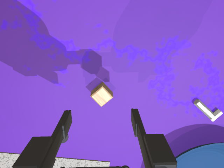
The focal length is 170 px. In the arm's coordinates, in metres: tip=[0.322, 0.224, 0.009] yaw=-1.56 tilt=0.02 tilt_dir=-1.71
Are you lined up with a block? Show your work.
Block: at (102, 94)
Going straight down, the gripper lands at: (102, 97)
Gap right in the picture ≈ 0.000 m
Gap up in the picture ≈ 0.005 m
Picture right, in the arm's axes = (cos(yaw), sin(yaw)) = (cos(-1.56), sin(-1.56)) = (0.011, -1.000)
Picture up, in the arm's axes = (-sin(yaw), cos(yaw)) = (1.000, 0.011)
Move = gap right × picture right + gap up × picture up = 0.000 × (0.011, -1.000) + 0.005 × (1.000, 0.011) = (0.005, 0.000) m
New position = tip + move = (0.322, 0.224) + (0.005, 0.000) = (0.327, 0.224) m
Length of the move = √(0.005² + 0.000²) = 0.005 m
Lined up (within 0.02 m)? 0.005 < 0.02, so yes
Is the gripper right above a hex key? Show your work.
Hex key: at (207, 111)
Going straight down, the gripper lands at: (102, 97)
Gap right in the picture ≈ 0.150 m
Gap up in the picture ≈ -0.032 m
Picture right, in the arm's axes = (cos(yaw), sin(yaw)) = (cos(-1.56), sin(-1.56)) = (0.011, -1.000)
Picture up, in the arm's axes = (-sin(yaw), cos(yaw)) = (1.000, 0.011)
Move = gap right × picture right + gap up × picture up = 0.150 × (0.011, -1.000) + (-0.032) × (1.000, 0.011) = (-0.030, -0.150) m
New position = tip + move = (0.322, 0.224) + (-0.030, -0.150) = (0.292, 0.074) m
Length of the move = √((-0.030)² + (-0.150)²) = 0.153 m
Lined up (within 0.02 m)? 0.153 ≥ 0.02, so no
